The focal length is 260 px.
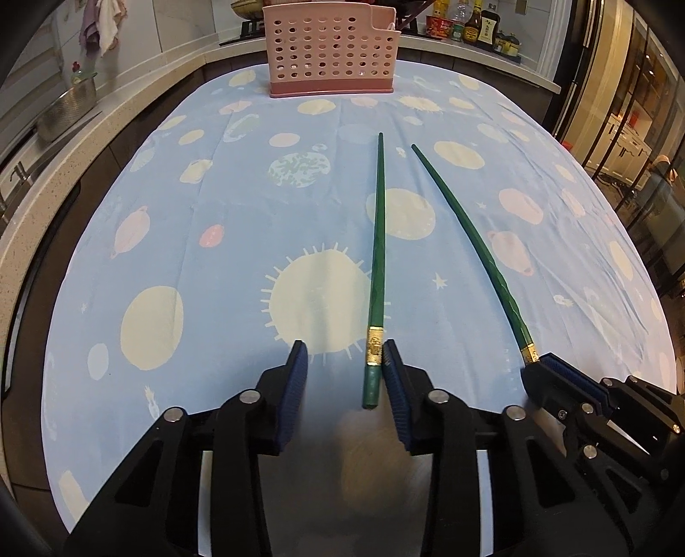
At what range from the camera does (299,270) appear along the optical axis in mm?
150

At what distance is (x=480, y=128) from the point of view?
0.272 metres

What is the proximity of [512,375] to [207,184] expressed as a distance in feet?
0.847

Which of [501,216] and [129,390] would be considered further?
[501,216]

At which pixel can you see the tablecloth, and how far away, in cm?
[213, 205], 17.7 cm

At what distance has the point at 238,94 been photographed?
0.315 metres

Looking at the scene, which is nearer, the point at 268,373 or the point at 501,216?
the point at 268,373

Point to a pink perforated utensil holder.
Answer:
[329, 46]

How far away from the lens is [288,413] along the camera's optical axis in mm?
80

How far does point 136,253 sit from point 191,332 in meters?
0.090

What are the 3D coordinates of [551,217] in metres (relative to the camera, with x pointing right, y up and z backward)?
(0.197, 0.057, -0.187)

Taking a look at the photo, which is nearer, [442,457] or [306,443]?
[442,457]

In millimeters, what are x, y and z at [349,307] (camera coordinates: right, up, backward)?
(3, -16, -138)

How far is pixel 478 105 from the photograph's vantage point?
1.088 feet

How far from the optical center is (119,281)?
0.462 feet

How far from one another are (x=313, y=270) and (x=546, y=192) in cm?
25.6

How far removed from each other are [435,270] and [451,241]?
1.12 inches

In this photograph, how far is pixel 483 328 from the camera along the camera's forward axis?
0.435ft

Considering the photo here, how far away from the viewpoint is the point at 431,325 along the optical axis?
0.133 m
